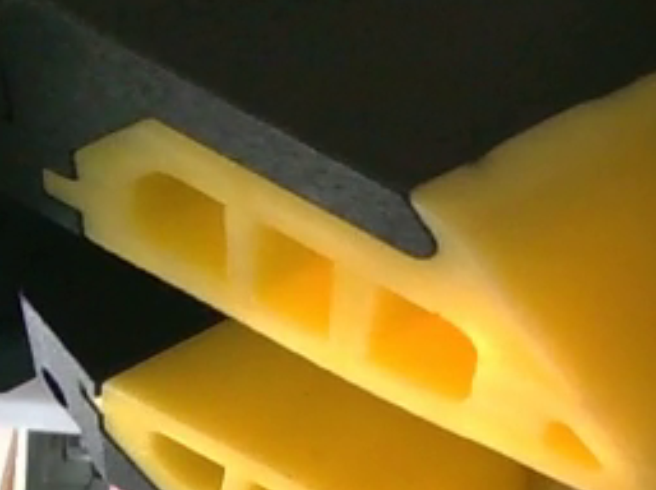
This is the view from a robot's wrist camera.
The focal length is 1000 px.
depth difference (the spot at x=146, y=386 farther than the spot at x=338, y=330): 1 inch
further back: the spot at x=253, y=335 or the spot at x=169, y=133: the spot at x=253, y=335
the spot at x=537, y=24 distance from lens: 4 inches
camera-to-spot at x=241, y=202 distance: 3 inches
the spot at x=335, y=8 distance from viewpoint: 3 inches
